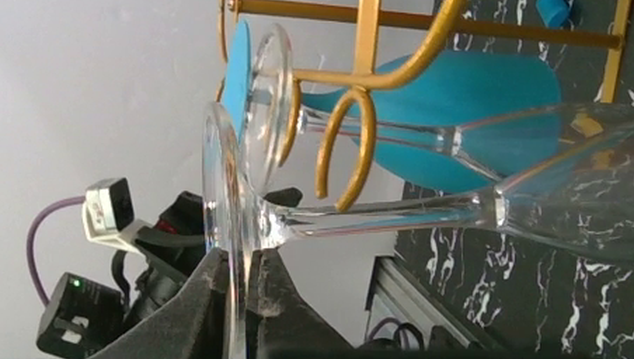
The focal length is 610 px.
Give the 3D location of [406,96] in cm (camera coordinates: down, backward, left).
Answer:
(-4.2, -31.3, -4.4)

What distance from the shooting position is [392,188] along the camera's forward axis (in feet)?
3.03

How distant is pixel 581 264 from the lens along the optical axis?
21.53 inches

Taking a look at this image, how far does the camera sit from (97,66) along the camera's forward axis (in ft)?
2.55

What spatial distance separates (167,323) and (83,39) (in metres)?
0.76

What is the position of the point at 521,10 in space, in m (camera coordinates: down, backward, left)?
(-0.178, -0.657, -0.213)

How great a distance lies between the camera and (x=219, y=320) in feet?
0.32

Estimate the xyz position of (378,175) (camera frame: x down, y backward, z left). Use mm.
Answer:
(-5, -913, -88)

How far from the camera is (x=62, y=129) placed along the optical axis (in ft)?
2.58

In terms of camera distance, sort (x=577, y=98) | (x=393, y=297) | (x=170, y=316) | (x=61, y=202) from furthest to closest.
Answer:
(x=393, y=297) > (x=61, y=202) > (x=577, y=98) > (x=170, y=316)

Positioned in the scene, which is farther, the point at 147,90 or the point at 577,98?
the point at 147,90

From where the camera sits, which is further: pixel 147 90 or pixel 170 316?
pixel 147 90

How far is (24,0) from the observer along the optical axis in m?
0.74

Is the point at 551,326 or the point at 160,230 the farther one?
the point at 551,326

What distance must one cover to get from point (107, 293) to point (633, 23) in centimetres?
49.2

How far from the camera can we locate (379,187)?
0.92 meters

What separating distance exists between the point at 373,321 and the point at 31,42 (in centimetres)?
64.2

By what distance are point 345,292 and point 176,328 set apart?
0.89 m

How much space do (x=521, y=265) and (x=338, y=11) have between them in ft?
1.19

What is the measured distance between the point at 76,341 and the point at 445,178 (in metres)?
0.35

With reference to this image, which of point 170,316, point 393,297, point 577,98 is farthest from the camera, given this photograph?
point 393,297

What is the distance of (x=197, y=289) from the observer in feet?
0.36

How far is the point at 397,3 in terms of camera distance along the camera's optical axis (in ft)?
2.81
